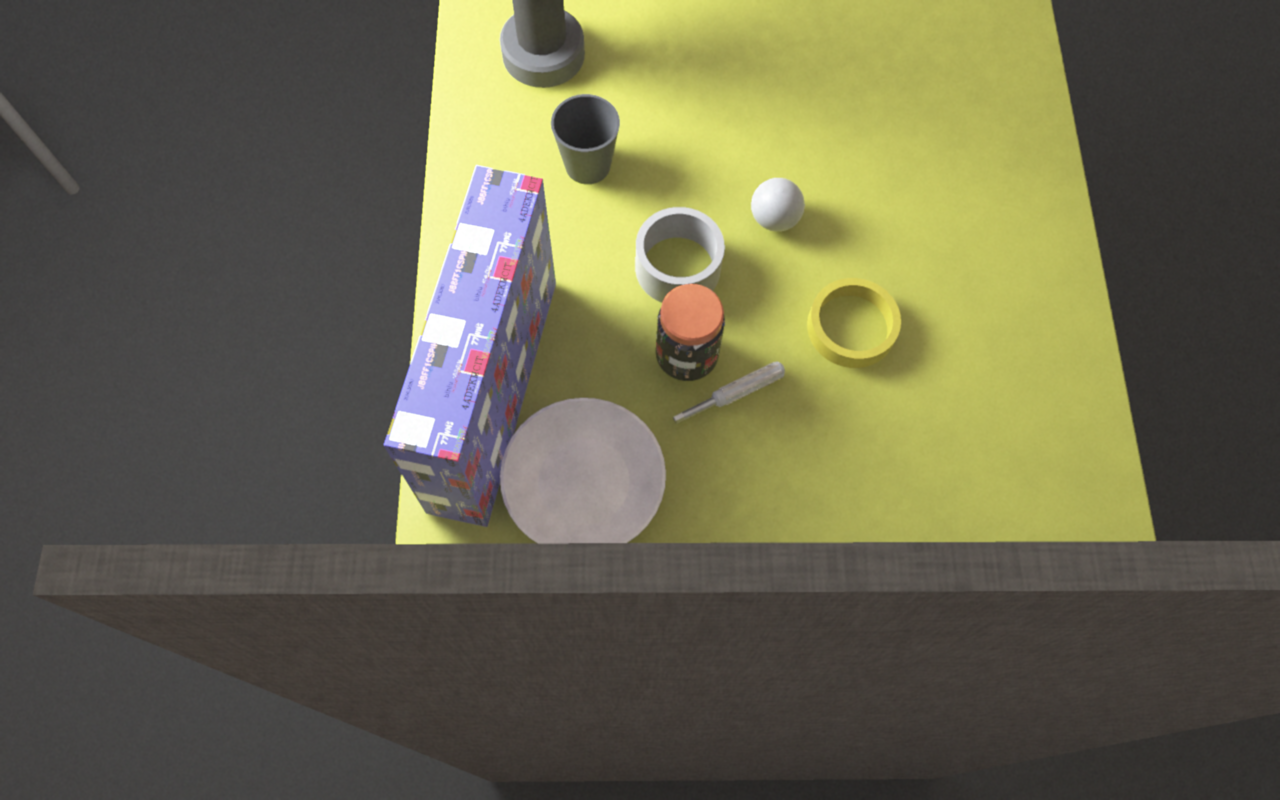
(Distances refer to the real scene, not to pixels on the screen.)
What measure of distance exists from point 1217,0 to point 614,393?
2.181 metres

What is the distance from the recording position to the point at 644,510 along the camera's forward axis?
3.362 ft

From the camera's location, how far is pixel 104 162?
90.35 inches

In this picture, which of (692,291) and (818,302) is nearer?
(692,291)

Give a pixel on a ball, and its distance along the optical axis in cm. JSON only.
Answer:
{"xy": [778, 204], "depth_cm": 111.7}

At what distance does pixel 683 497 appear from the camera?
1049 millimetres

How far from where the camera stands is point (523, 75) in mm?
1216

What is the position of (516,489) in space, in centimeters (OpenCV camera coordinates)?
(-11.9, 8.7, 103.3)

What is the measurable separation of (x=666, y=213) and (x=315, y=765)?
1.241m

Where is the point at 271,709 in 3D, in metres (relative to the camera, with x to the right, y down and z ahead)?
(-0.645, 0.542, 1.871)

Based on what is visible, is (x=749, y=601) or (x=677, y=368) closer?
(x=749, y=601)

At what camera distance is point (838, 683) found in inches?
26.61

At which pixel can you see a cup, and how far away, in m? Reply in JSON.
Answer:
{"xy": [586, 131], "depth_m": 1.180}

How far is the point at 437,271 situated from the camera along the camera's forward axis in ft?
3.745

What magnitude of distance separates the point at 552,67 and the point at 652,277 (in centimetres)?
29.5

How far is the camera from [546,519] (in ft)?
3.381

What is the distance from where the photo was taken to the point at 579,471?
1.054m

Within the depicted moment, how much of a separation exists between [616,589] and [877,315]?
771 mm
